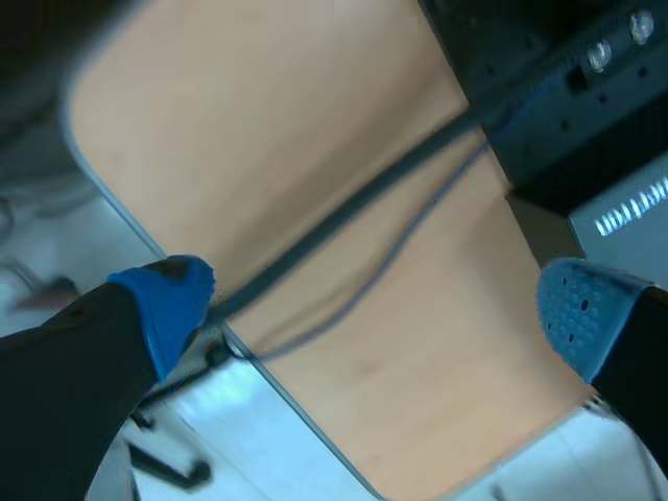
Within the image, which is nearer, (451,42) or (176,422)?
(451,42)

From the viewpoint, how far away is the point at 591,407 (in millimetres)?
382

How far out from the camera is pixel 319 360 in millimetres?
330

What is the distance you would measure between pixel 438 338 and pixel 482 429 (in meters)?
0.11

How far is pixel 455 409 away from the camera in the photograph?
1.168 ft

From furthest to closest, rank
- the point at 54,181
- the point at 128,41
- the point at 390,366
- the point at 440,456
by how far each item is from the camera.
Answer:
the point at 54,181 > the point at 440,456 > the point at 390,366 > the point at 128,41

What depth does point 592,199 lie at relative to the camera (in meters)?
0.23

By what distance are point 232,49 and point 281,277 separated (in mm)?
148

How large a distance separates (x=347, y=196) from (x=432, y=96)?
3.46 inches

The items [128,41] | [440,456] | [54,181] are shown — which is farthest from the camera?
[54,181]

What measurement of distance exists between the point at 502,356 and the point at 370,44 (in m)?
0.26

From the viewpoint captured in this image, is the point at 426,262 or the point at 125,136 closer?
the point at 125,136

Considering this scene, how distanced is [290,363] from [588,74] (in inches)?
11.49

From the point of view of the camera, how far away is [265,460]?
118.2 centimetres

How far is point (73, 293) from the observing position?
3.242 ft

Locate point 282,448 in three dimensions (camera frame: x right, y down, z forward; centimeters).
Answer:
(-15.9, 54.5, 117.4)

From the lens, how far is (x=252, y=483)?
47.46 inches

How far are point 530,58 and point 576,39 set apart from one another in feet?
0.15

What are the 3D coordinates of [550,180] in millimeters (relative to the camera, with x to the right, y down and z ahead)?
(142, -53, 273)

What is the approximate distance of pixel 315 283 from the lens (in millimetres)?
308

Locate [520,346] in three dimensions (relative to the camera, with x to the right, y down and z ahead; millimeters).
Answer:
(153, 73, 342)

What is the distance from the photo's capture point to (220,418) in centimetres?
112.4

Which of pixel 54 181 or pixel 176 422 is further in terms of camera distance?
pixel 176 422
